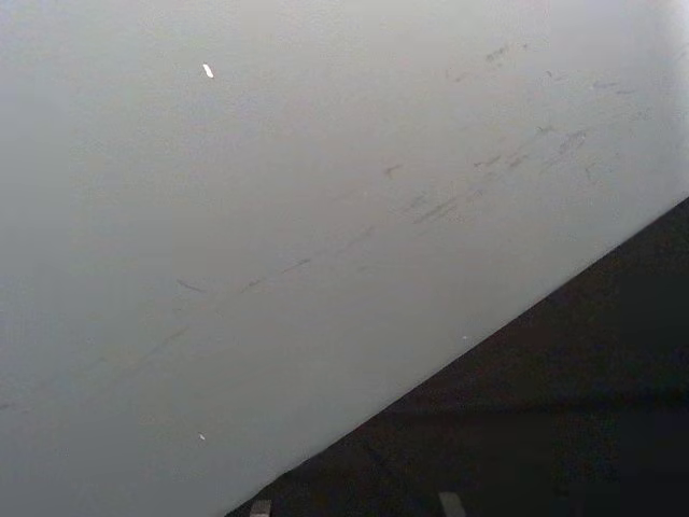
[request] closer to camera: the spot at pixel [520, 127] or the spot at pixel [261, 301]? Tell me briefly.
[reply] I'd say the spot at pixel [261, 301].
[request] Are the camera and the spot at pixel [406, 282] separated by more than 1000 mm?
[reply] no
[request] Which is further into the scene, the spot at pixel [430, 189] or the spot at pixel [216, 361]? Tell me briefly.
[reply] The spot at pixel [430, 189] lies farther out.
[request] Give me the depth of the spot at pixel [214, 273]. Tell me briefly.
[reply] Roughly 354 mm from the viewpoint.
